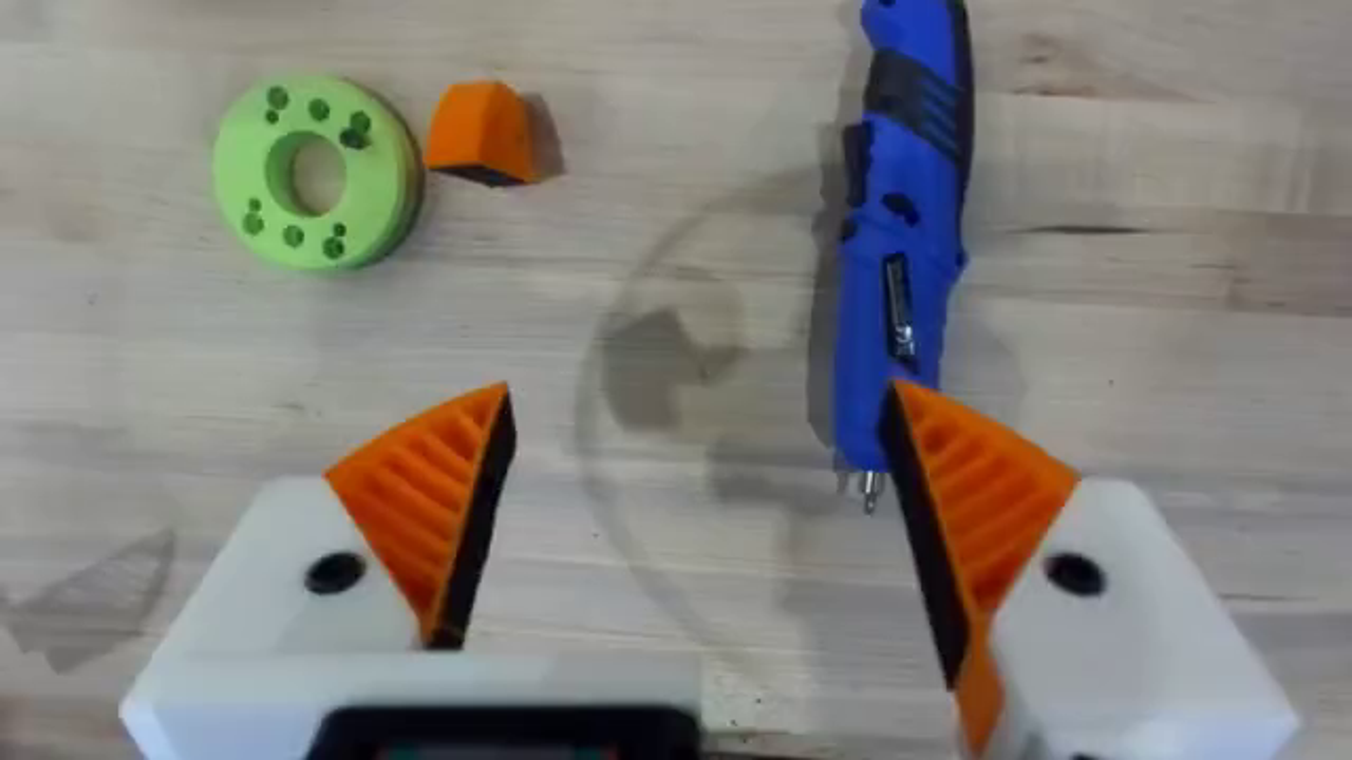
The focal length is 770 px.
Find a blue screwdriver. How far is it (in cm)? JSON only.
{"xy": [909, 146], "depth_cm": 31.8}
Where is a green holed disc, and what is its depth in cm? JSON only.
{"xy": [298, 108], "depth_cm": 34.3}
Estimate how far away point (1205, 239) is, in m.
0.354
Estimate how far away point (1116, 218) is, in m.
0.354
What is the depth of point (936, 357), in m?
0.331
